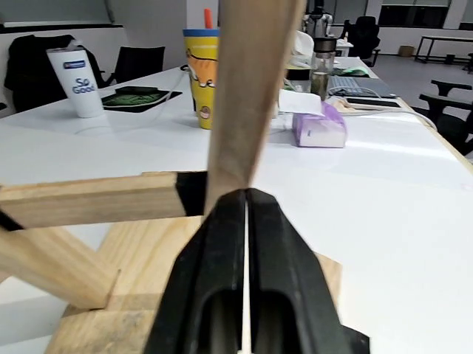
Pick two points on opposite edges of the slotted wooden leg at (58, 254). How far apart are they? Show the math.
Physical size ≈ 3.8 cm
Opposite edges: (42, 288), (69, 234)
Size in the image = √((69 − 42)² + (288 − 234)²) = 60 px
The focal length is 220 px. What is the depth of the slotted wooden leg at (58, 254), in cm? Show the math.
Depth = focal length × physical size ÷ size in the image = 220 × 3.8 ÷ 60 = 13.9 cm
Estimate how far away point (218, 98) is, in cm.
8.6
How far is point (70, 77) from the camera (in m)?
0.58
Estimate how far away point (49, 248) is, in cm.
14.1
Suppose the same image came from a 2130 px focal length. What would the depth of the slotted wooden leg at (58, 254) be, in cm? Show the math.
Depth = focal length × physical size ÷ size in the image = 2130 × 3.8 ÷ 60 = 134.9 cm
